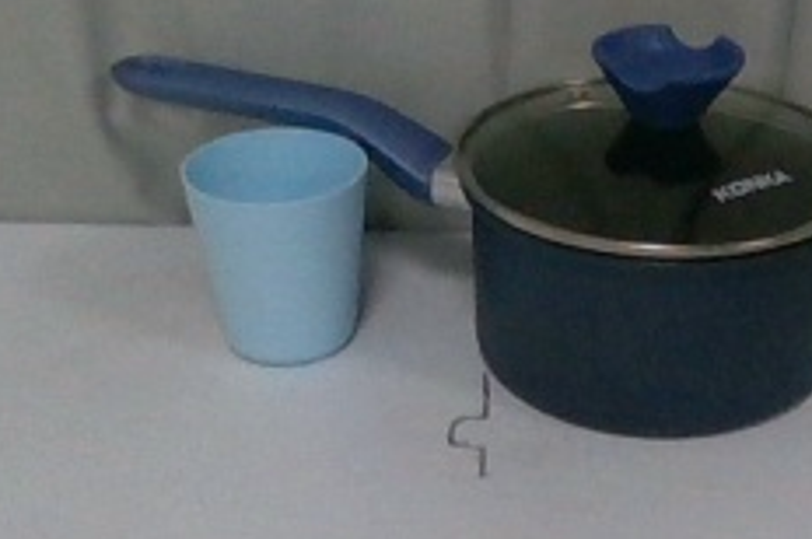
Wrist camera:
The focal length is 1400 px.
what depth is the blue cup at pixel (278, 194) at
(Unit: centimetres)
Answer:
The blue cup at pixel (278, 194) sits about 61.0 centimetres away.
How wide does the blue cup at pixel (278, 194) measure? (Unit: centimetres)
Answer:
About 6.4 centimetres across.
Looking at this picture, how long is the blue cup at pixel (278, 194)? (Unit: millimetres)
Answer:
100 millimetres.
